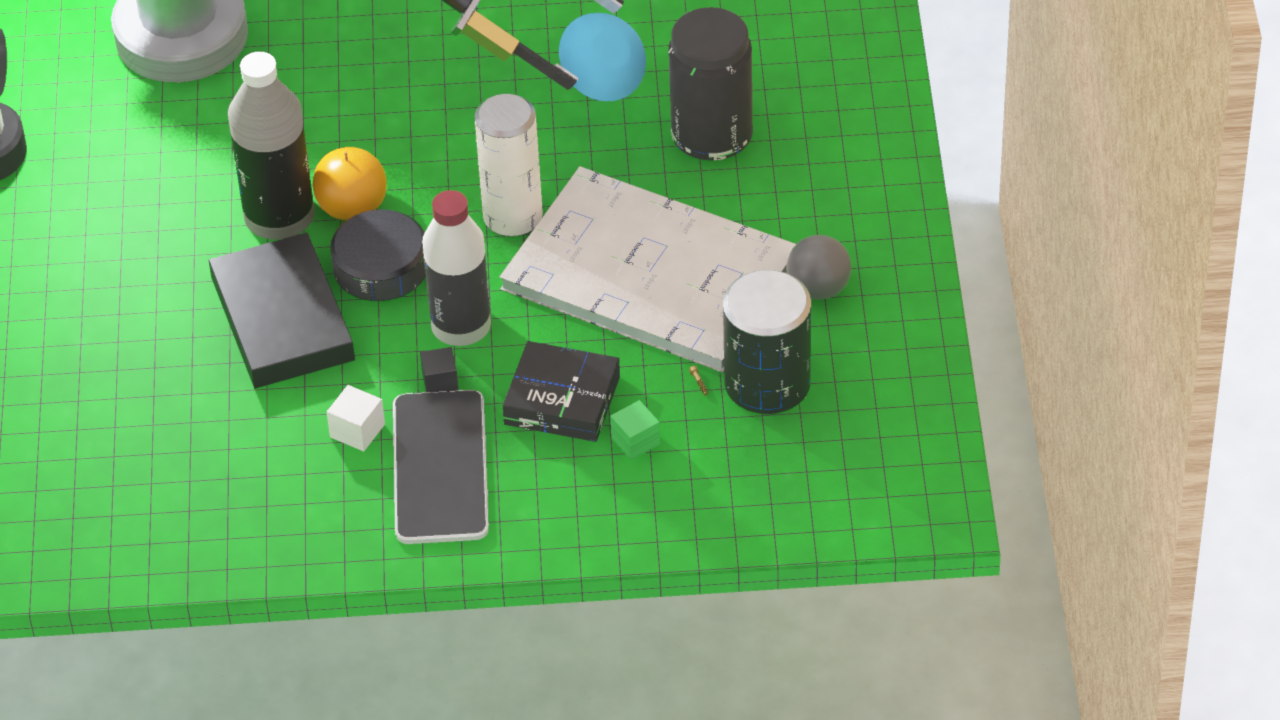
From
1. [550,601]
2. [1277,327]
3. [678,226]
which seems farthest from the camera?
[1277,327]

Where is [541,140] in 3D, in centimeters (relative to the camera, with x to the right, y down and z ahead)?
(-9.0, -20.0, 366.8)

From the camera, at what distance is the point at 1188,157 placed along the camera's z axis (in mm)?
3133

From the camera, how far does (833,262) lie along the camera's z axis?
3.49 metres

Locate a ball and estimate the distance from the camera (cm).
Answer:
[820,265], 348.9 cm

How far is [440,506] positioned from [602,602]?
0.82 metres

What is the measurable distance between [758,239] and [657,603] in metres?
0.72

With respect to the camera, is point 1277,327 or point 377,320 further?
point 1277,327

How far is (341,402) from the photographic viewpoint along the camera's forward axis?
11.233 feet

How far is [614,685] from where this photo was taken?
13.474 ft

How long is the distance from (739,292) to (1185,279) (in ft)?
1.32

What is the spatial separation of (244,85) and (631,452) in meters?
0.47

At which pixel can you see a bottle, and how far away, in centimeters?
[456, 272], 343.6 centimeters

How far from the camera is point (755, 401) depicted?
343.0cm

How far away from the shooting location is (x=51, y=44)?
3.77 metres

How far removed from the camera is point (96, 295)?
11.676ft

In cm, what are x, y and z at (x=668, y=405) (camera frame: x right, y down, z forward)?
(2.4, 3.9, 345.6)

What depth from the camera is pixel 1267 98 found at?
4.63 m

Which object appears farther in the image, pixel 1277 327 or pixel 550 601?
pixel 1277 327
